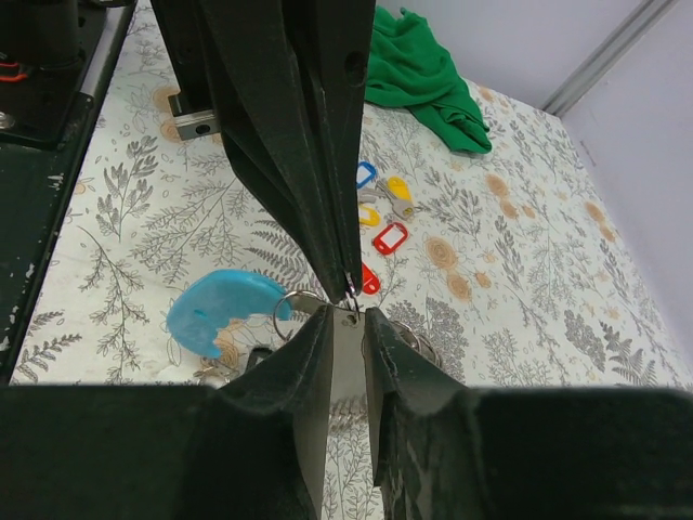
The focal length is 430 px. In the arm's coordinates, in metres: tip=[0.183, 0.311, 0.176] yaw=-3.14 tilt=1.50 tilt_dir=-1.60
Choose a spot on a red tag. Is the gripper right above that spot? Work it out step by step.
Red tag: pixel (395, 233)
Where the gripper would land: (242, 431)
Offset right in the picture ≈ 0.122 m
Offset up in the picture ≈ 0.205 m
Picture right, in the arm's axes = (cos(yaw), sin(yaw)) = (cos(-3.14), sin(-3.14)) = (-1.000, -0.002)
Picture up, in the arm's axes = (-sin(yaw), cos(yaw)) = (0.002, -1.000)
Move = offset right * picture right + offset up * picture up = 0.122 * (-1.000, -0.002) + 0.205 * (0.002, -1.000) = (-0.122, -0.205) m
Target = tip + move = (0.183, 0.311) + (-0.122, -0.205) = (0.061, 0.106) m
Length of the move = sqrt((-0.122)^2 + (-0.205)^2) = 0.239 m
Lined up (within 0.02 m)? 0.239 >= 0.02, so no
